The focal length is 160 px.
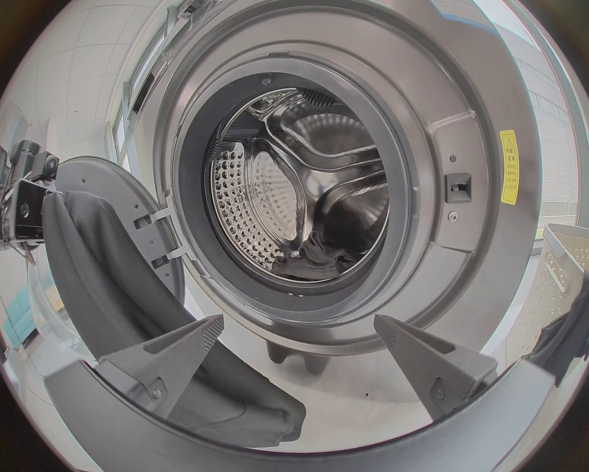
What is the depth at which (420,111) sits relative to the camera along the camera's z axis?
0.074m

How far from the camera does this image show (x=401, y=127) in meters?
0.083

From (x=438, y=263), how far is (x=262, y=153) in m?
0.497

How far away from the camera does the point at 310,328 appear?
0.215 metres

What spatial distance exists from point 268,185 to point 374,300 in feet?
1.431

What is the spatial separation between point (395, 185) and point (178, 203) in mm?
296

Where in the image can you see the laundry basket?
(564, 270)

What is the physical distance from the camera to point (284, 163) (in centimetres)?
41.9

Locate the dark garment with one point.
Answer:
(122, 296)

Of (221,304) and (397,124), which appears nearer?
(397,124)

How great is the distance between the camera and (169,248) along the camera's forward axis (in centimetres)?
24.0

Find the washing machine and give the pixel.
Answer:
[478, 93]

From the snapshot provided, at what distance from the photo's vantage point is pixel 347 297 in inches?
6.45

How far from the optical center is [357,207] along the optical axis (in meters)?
0.396

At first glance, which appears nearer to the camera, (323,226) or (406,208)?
(406,208)

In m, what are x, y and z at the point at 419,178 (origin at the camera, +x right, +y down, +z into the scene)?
(0.088, -0.040, 0.091)

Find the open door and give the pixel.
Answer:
(116, 183)

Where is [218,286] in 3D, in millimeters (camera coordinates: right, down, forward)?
(-150, 100, 286)

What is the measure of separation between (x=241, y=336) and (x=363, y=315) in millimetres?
302

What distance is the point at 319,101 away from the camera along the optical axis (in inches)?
5.55

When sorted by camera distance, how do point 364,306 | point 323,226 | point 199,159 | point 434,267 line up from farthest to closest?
point 323,226 > point 199,159 > point 364,306 > point 434,267
